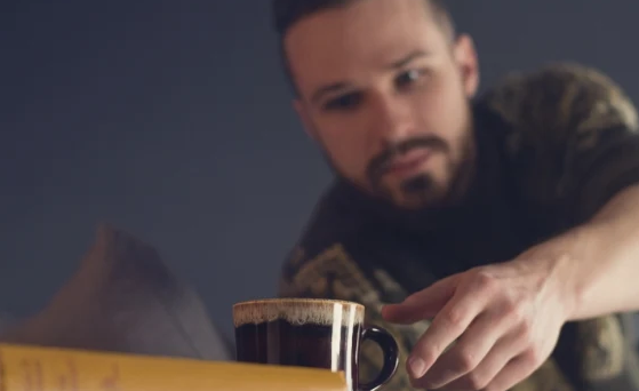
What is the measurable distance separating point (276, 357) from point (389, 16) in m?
0.82

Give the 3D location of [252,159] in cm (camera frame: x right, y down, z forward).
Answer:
(-8, -4, 132)

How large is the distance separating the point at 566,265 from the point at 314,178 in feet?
1.13

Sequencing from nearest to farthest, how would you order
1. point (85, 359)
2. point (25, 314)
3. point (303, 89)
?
point (85, 359) → point (25, 314) → point (303, 89)

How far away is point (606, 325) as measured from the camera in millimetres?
1427

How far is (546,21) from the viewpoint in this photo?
1.57 metres

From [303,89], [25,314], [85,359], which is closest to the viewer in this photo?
[85,359]

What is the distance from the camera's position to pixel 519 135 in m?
1.46

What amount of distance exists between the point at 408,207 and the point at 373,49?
0.69 ft

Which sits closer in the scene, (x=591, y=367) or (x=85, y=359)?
(x=85, y=359)

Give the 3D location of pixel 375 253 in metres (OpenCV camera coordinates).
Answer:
(0.07, 0.07, 1.35)

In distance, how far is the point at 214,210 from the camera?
1276 millimetres

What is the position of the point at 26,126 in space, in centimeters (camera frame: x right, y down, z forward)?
(-33, -8, 119)

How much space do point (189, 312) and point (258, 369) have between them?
658 mm

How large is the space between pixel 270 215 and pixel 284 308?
2.06 ft

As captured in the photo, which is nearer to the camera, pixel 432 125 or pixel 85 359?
pixel 85 359

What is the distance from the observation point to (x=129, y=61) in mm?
1265

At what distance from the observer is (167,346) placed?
1.18 m

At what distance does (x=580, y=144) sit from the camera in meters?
1.45

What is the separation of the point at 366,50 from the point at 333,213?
218 millimetres

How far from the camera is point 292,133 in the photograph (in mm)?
1352

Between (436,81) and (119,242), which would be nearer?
(119,242)

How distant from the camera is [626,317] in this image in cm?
148
